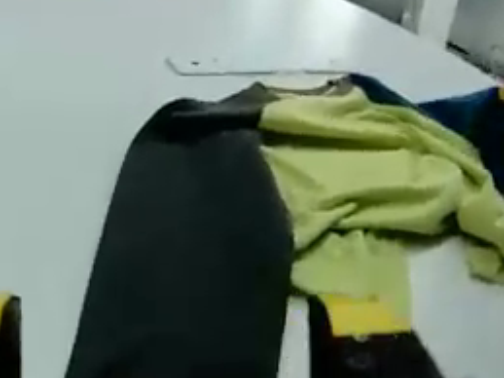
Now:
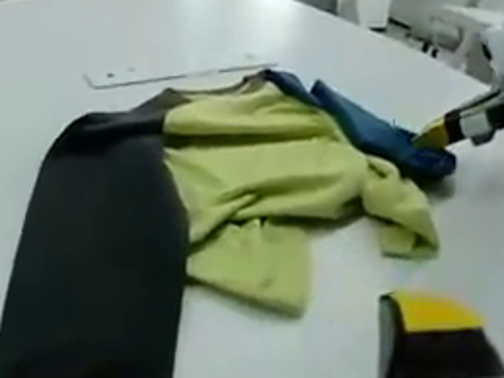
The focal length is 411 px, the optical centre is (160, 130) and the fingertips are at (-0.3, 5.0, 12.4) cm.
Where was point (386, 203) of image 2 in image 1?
[481, 221]
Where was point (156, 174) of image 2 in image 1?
[257, 171]
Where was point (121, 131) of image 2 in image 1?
[215, 122]
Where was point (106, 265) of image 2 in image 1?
[203, 266]
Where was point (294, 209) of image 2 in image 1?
[396, 222]
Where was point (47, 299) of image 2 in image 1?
[136, 298]
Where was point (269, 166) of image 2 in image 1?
[368, 174]
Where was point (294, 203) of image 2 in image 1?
[395, 216]
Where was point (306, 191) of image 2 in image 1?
[405, 204]
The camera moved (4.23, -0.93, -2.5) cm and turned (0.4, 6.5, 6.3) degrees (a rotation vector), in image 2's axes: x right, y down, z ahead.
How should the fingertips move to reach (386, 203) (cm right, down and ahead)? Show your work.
Same point in image 1: (481, 221)
Lens distortion: too large to triangulate
Depth by eye ≈ 28.5 cm
Right of the camera ≈ 17.7 cm
Down from the camera ≈ 5.7 cm
Offset = (right, down, depth) − fingertips = (17.7, 5.7, 28.5) − (-0.3, 5.0, 12.4) = (18.0, 0.7, 16.1) cm
If I closed now, would that point be between the fingertips? no
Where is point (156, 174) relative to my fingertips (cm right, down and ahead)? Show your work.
Same point in image 1: (257, 171)
Lens distortion: small
Corrected for the turn = (257, 171) rotated by (-0.4, -6.5, -6.3) degrees = (213, 165)
Parallax in x = 213 − 156 = 57 px
Pixels from centre = 213 − 160 = 53 px
Depth = (focal length × move right − pixels from centre × move ahead) ÷ parallax = (411 × 4.23 − 53 × (-2.5)) ÷ 57 = (1738.53 − (-132.5)) ÷ 57 = 1871.03 ÷ 57 = 32.8 cm
Right of the camera = (x − centre x) × depth ÷ focal length = (156 − 160) × 32.8 ÷ 411 = -0.3 cm
Down from the camera = (y − centre y) × depth ÷ focal length = (174 − 130) × 32.8 ÷ 411 = 3.5 cm
Offset = (right, down, depth) − fingertips = (-0.3, 3.5, 32.8) − (-0.3, 5.0, 12.4) = (0.0, -1.5, 20.4) cm
If I closed now, would that point be between the fingertips? no
